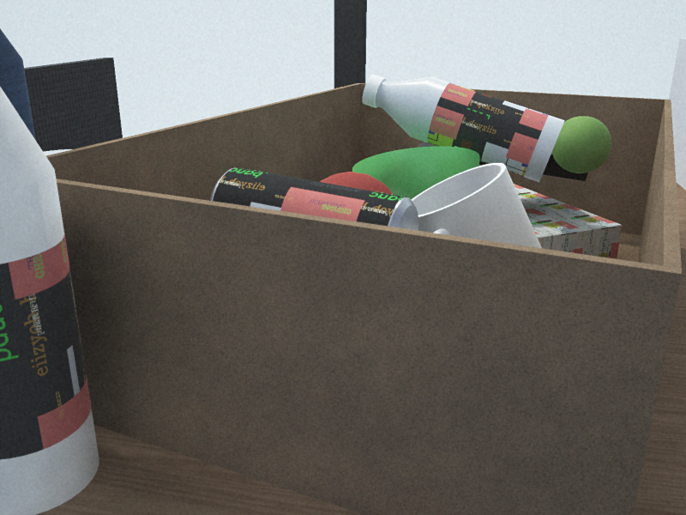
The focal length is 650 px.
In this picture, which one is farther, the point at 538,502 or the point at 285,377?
the point at 285,377

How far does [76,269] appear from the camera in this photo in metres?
0.404

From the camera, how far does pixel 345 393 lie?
347mm

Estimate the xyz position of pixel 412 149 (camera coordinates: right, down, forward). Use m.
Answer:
(0.060, -0.093, 0.565)

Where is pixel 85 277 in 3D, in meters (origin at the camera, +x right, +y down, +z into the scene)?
(-0.159, 0.012, 0.403)

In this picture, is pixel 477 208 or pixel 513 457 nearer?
pixel 513 457

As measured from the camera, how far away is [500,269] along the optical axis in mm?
288

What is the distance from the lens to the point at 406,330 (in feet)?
1.045

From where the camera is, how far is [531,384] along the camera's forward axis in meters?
0.299

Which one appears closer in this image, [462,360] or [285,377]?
[462,360]

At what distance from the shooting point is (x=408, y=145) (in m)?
0.914

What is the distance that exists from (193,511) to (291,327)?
0.405 feet

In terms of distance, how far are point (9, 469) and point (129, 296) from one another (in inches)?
4.41

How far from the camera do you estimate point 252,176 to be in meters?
0.436

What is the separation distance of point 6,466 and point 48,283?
10.4 cm

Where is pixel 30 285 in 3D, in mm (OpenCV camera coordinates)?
(-158, 14, 331)

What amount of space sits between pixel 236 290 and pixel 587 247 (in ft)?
1.442

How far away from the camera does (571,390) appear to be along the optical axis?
29.2cm

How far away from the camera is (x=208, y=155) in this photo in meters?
0.619

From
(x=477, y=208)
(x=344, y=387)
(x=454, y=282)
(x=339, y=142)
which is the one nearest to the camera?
(x=454, y=282)

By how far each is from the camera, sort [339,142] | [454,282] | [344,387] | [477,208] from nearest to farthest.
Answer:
[454,282] → [344,387] → [477,208] → [339,142]

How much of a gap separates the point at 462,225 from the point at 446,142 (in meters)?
0.200

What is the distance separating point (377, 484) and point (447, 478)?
4.2cm
